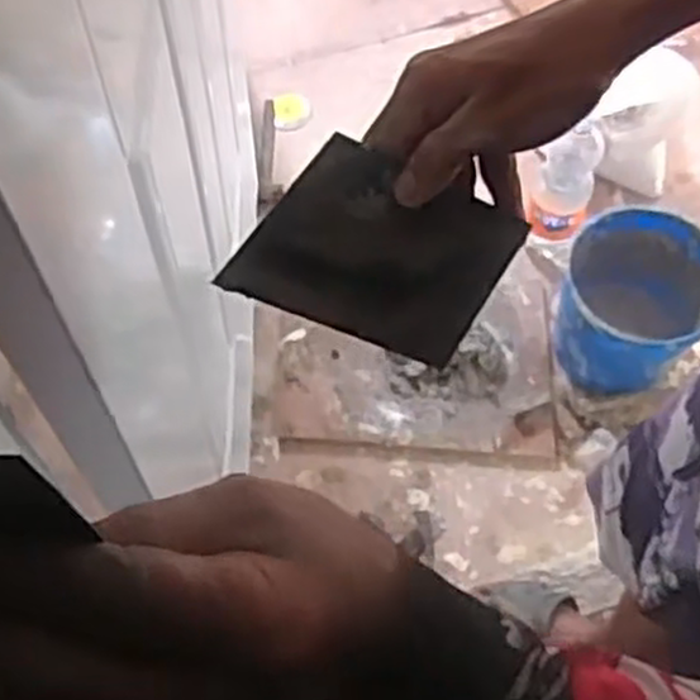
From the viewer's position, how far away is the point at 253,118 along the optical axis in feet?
6.577

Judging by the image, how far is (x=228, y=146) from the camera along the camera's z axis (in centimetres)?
197.1

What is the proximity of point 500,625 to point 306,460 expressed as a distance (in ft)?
4.453

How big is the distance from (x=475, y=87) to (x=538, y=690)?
24.8cm

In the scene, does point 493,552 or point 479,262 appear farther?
point 493,552

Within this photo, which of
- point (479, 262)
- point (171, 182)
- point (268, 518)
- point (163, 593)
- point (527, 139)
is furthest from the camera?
point (171, 182)

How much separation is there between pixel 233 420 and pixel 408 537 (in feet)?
1.187

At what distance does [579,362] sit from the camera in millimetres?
1675

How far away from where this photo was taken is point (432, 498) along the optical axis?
1.657 m

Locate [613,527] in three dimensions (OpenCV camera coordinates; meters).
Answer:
(0.221, 0.150, 0.846)

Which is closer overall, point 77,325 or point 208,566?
point 208,566

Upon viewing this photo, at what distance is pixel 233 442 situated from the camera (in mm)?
1690

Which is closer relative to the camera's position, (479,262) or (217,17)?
(479,262)

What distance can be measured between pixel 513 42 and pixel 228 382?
132.0cm

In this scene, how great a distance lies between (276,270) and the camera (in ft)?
1.582

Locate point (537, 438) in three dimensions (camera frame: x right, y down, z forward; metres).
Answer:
(0.317, 0.151, 1.689)

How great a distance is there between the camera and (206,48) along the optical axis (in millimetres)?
1975

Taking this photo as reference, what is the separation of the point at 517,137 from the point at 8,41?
1782mm

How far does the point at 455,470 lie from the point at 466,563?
16.1cm

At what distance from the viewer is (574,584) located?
130.3 centimetres

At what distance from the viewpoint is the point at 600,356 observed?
1.616m

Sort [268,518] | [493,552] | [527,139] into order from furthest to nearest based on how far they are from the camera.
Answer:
[493,552], [527,139], [268,518]

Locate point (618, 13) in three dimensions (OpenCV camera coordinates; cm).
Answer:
(11.2, -14.2, 41.4)
